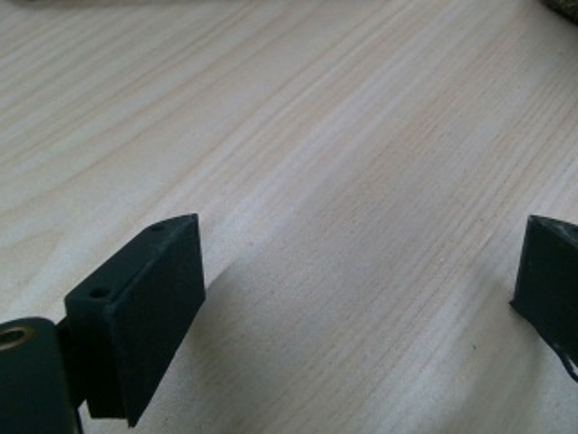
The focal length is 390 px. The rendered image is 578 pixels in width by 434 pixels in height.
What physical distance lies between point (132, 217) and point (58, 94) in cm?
6.2

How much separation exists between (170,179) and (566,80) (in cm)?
14.0

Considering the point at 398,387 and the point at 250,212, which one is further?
the point at 250,212

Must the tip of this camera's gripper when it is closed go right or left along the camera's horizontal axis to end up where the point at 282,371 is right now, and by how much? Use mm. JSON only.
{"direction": "left", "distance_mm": 22}

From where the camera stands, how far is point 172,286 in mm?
77

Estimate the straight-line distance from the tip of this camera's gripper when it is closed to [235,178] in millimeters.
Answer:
43

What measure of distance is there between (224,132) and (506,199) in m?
0.091

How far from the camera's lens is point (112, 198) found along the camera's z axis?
0.405 ft

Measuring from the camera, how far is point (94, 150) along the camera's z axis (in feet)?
0.435

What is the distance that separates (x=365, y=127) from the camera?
12.8 cm

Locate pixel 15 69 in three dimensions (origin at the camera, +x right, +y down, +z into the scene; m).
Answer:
(-0.101, -0.055, 0.154)

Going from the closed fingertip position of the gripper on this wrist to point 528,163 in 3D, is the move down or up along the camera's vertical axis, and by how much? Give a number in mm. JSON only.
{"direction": "up", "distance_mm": 24}

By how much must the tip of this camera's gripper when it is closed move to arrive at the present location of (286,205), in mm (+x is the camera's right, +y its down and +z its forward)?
(-21, -11, 5)

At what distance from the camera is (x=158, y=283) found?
71 millimetres

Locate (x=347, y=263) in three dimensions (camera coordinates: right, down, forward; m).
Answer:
(0.016, 0.013, 0.107)

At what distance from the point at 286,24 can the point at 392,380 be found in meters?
0.134

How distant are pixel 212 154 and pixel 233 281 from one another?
43 millimetres

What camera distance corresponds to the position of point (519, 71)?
13.4cm

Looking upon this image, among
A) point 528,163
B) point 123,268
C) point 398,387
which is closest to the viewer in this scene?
point 123,268

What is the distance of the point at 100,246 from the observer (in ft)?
0.381

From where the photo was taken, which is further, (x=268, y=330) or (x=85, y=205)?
(x=85, y=205)

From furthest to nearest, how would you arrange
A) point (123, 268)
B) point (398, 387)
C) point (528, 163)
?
point (528, 163)
point (398, 387)
point (123, 268)

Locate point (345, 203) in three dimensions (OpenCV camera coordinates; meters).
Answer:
(0.017, -0.004, 0.115)

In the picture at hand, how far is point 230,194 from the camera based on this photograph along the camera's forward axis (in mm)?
120

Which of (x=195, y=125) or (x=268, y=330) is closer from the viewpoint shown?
(x=268, y=330)

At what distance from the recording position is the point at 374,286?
10.3 cm

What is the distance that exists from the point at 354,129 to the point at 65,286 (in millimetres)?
96
